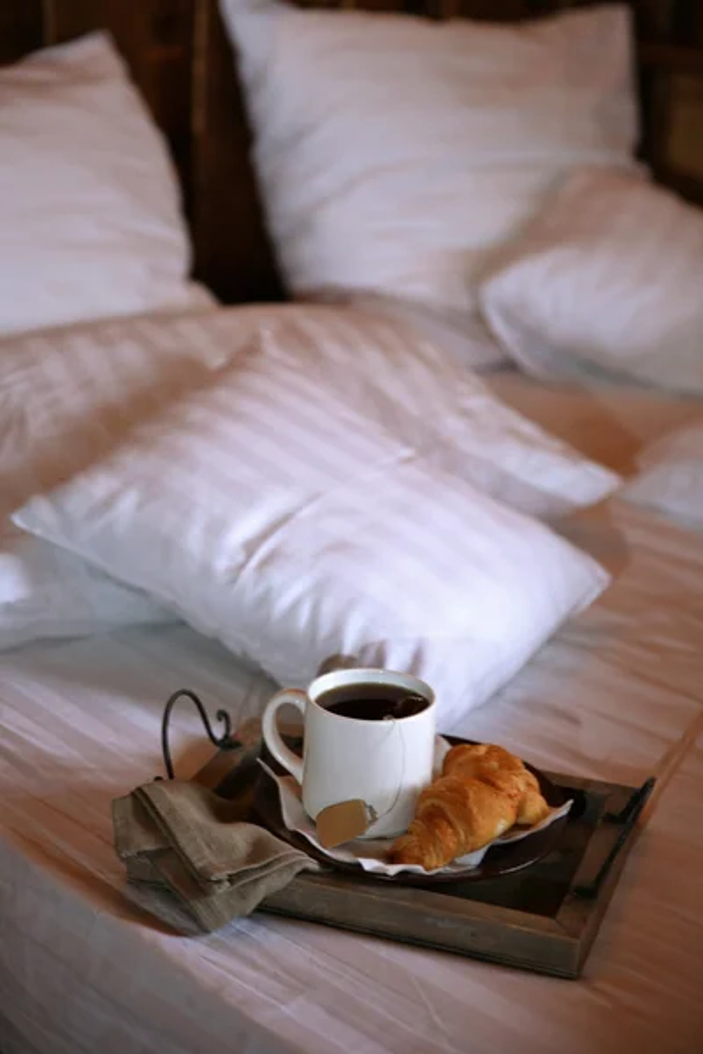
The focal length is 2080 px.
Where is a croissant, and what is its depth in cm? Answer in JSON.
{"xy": [470, 807], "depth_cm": 148.2}
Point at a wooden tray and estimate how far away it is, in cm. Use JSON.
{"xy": [473, 909], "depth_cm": 145.3}
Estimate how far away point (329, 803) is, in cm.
151.7
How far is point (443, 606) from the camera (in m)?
1.777
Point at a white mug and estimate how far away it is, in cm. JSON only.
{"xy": [359, 749], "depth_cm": 148.3}
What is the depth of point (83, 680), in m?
1.824
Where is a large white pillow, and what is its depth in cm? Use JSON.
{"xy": [315, 534], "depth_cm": 179.6}
